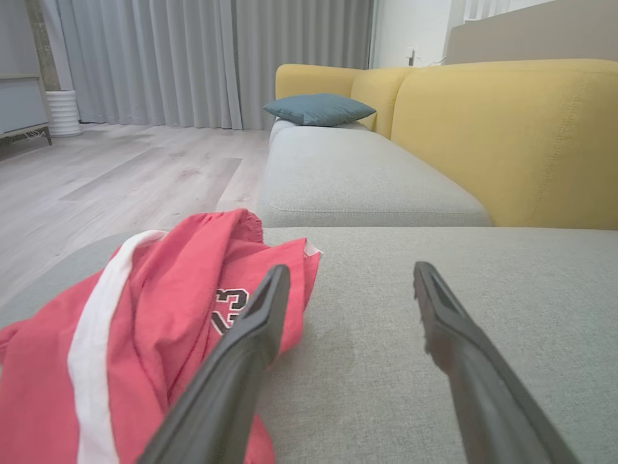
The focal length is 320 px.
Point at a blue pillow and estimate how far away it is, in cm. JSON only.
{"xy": [317, 108], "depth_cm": 166.1}
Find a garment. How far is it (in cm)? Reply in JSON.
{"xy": [131, 334], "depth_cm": 17.9}
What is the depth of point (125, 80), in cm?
308.6
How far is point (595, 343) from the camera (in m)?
0.292
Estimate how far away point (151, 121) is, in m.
3.296
